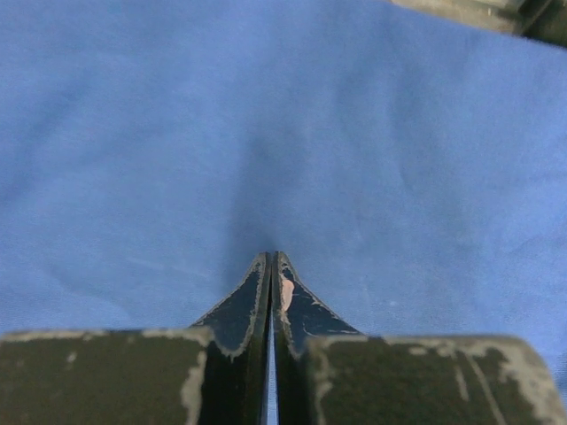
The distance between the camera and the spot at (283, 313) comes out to 87 millimeters.
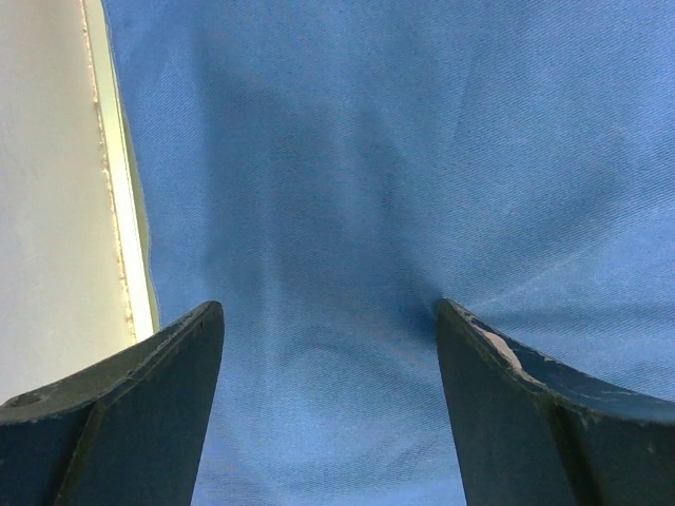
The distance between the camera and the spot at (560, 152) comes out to 130 millimeters.
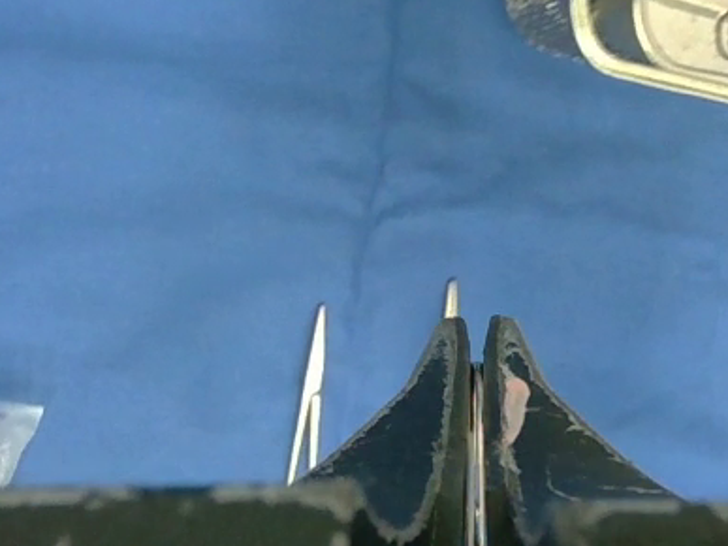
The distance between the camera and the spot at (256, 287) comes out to 320 millimeters.
